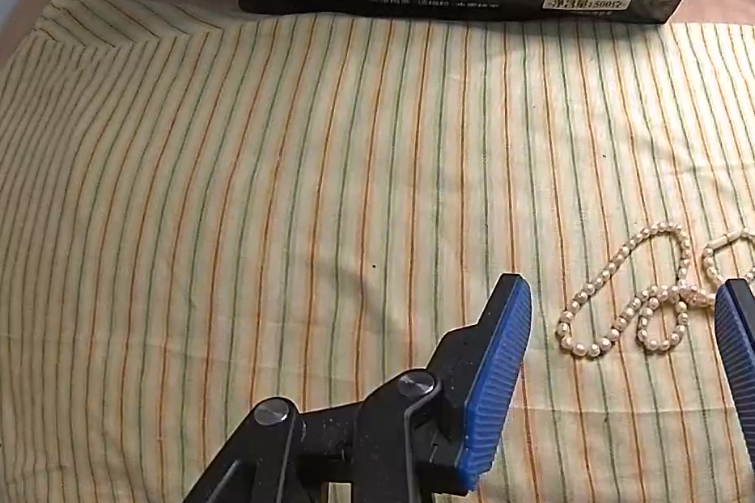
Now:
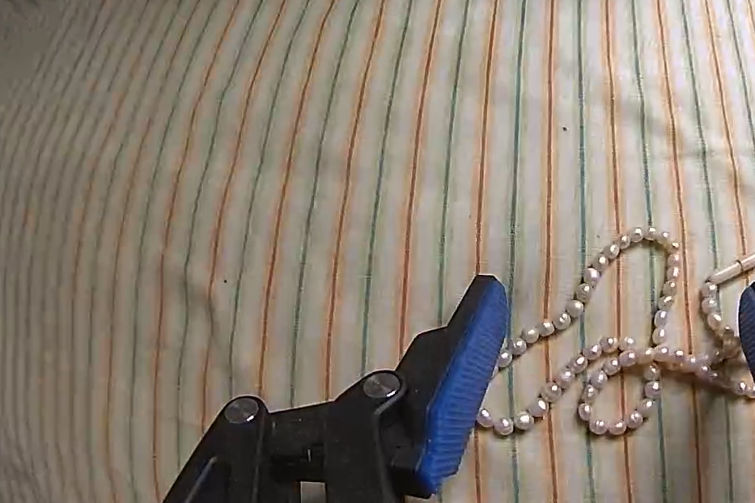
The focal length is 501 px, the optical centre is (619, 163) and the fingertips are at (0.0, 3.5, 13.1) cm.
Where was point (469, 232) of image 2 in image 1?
[553, 223]
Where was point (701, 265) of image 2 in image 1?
[701, 239]
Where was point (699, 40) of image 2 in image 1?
[682, 94]
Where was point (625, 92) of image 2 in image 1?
[639, 131]
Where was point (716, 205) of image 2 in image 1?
[706, 202]
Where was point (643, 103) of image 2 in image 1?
[652, 138]
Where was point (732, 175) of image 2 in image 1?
[714, 183]
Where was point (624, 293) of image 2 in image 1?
[656, 259]
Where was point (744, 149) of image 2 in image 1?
[719, 165]
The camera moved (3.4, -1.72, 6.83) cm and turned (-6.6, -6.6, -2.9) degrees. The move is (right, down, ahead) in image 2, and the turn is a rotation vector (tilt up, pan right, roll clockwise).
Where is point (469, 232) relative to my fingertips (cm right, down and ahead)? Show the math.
Same point in image 1: (553, 223)
Lens distortion: small
Without the rotation = (553, 223) rotated by (6.6, 6.6, 2.9) degrees = (610, 163)
Disparity in x = 610 - 469 = 141 px
Pixels from centre = 610 - 619 = -9 px
Depth = (focal length × move right - pixels from centre × move ahead) / disparity = (501 × 3.4 - (-9) × 6.83) / 141 = (1703.4 - (-61.47)) / 141 = 1764.87 / 141 = 12.5 cm
Right of the camera ≈ -3.9 cm
Down from the camera ≈ 1.8 cm
From the fingertips = (right, down, depth) - fingertips = (-3.9, 1.8, 12.5) - (0.0, 3.5, 13.1) = (-3.9, -1.7, -0.6) cm
Would closing now pinch that exact spot? maybe
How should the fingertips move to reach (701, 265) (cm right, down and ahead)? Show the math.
Same point in image 1: (701, 239)
Lens distortion: small
Without the rotation = (701, 239) rotated by (6.6, 6.6, 2.9) degrees = (758, 187)
Disparity in y = 187 - 265 = -78 px
Pixels from centre = 187 - 163 = 24 px
Depth = (focal length × move down - pixels from centre × move ahead) / disparity = (501 × (-1.72) - 24 × 6.83) / (-78) = (-861.72 - 163.92) / (-78) = -1025.64 / (-78) = 13.1 cm
Right of the camera = (x - centre x) × depth / focal length = (701 - 619) × 13.1 / 501 = 2.1 cm
Down from the camera = (y - centre y) × depth / focal length = (265 - 163) × 13.1 / 501 = 2.7 cm
From the fingertips = (right, down, depth) - fingertips = (2.1, 2.7, 13.1) - (0.0, 3.5, 13.1) = (2.1, -0.8, 0.0) cm
Would closing now pinch that exact spot? maybe
